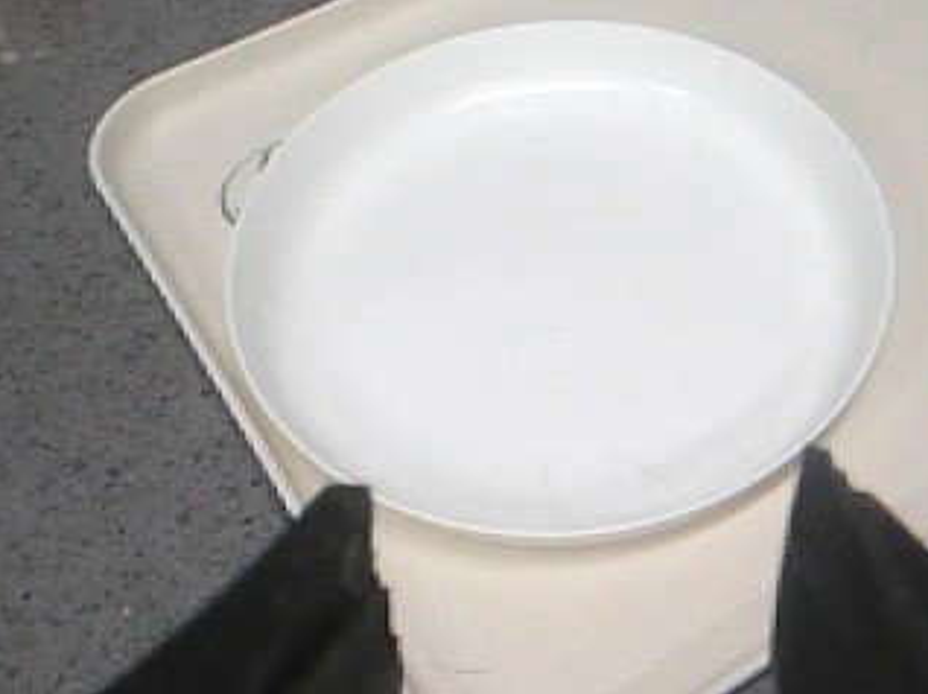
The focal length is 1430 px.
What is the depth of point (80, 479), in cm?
37.7
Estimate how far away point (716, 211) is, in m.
0.422
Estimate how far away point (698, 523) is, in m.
0.360
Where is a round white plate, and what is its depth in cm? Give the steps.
Position in the image: (567, 266)
Edges: (232, 281), (891, 281)
Size in the image = 891 - 232 = 659 px
Actual size ≈ 18.1 cm
Depth = focal length * actual size / size in the image = 1430 * 18.1 / 659 = 39.3 cm
